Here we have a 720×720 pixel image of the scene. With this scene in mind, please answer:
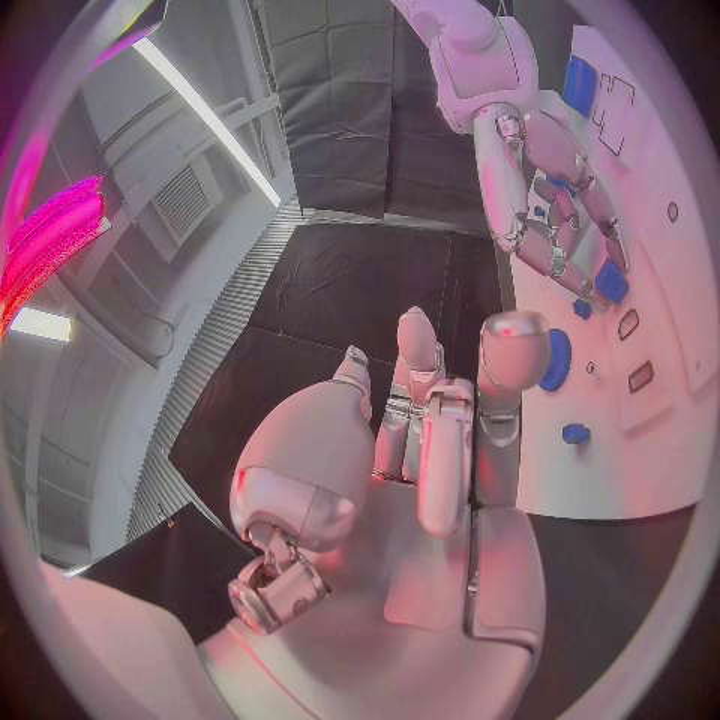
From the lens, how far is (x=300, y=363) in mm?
1058

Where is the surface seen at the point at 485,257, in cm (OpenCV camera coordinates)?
(76.2, -51.7, 106.8)

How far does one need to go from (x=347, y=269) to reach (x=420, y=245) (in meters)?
0.481

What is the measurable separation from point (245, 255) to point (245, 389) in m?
1.218

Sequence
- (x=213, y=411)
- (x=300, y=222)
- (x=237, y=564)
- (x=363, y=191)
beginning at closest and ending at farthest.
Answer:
(x=237, y=564)
(x=213, y=411)
(x=363, y=191)
(x=300, y=222)

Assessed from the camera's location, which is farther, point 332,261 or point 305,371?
point 332,261

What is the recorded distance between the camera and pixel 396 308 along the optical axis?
1046mm

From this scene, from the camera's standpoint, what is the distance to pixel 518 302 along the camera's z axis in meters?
0.303

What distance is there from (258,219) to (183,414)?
177.8 cm

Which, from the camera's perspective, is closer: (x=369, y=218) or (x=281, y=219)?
(x=369, y=218)

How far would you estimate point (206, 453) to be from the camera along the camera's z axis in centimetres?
79.2

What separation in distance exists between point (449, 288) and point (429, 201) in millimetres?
541

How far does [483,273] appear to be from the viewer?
102.3 cm

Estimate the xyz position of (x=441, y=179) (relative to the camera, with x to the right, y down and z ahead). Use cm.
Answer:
(49.2, -90.3, 101.8)

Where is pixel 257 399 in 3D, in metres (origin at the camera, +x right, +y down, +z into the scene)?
(-0.541, 0.159, 0.964)

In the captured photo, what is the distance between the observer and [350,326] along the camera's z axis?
107.0 cm

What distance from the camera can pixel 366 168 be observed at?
1.046 m

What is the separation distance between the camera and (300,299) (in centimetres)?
123.1

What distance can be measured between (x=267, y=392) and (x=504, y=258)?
41.92 inches

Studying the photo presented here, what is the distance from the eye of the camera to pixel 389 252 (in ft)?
3.915

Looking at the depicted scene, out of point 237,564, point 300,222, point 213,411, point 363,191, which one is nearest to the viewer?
point 237,564

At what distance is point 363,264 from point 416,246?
34.4 cm

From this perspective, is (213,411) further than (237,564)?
Yes
